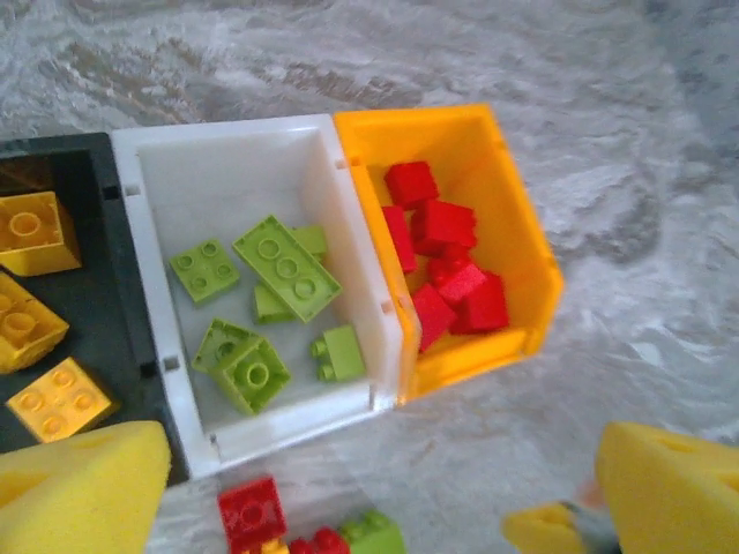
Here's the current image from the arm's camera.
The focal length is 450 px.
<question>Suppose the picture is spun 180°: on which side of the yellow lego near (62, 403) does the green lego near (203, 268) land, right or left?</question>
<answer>left</answer>
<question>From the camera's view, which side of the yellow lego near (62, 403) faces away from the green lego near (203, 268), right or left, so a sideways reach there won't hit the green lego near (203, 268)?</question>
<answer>left</answer>
